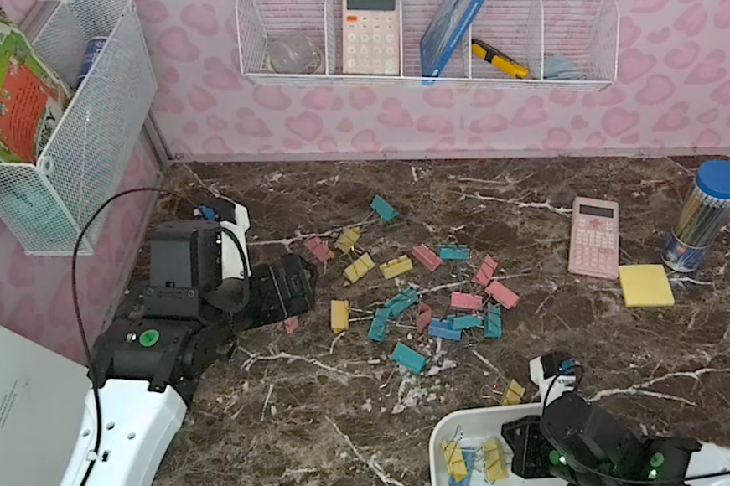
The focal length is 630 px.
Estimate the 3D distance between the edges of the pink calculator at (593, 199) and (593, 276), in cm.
15.9
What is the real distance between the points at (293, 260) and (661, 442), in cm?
43.0
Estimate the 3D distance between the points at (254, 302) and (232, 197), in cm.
55.9
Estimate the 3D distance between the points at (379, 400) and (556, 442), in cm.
35.3
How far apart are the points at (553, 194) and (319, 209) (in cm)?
43.6
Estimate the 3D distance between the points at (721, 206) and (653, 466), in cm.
44.8
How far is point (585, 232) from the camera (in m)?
1.092
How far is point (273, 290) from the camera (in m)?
0.670
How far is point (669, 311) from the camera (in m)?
1.009
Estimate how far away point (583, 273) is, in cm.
105.5
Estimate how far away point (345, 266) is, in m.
1.052
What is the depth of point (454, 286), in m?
1.038
